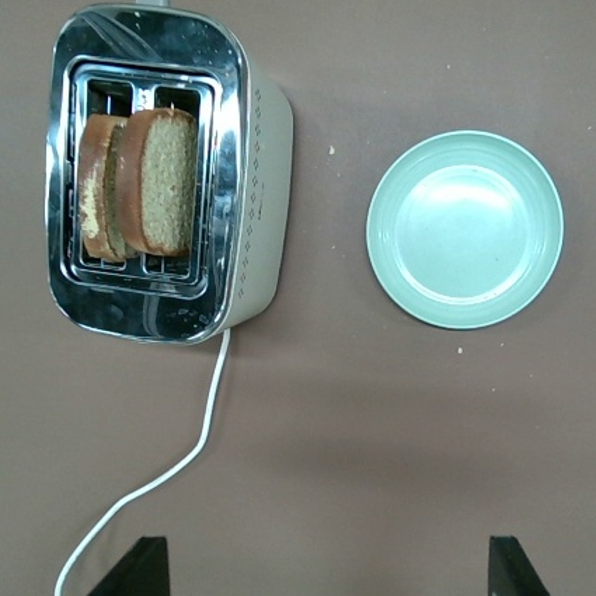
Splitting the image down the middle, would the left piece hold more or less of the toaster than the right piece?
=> more
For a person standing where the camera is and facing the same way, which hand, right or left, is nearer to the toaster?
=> left
